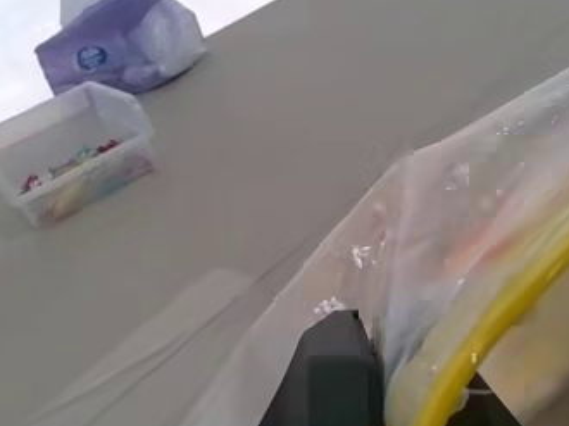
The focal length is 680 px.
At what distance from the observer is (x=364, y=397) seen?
0.067 meters

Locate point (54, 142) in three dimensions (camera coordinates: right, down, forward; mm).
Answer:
(-166, -50, 508)

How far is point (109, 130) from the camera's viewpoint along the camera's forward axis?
0.511 m

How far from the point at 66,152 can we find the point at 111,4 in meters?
0.180

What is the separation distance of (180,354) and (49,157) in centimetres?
28.5

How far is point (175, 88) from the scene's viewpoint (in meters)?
0.610

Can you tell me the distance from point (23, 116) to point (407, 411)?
0.489m

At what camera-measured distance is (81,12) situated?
0.635m

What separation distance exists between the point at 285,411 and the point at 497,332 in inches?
0.90

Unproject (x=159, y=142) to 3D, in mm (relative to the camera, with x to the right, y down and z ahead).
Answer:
(-89, -50, 502)

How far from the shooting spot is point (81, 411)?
25.5 cm

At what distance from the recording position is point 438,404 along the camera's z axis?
0.064m

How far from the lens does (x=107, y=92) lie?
19.37 inches

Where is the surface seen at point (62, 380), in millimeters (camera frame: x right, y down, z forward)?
(-90, 68, 276)

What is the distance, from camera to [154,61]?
61.8cm

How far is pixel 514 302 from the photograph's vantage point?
2.68 inches
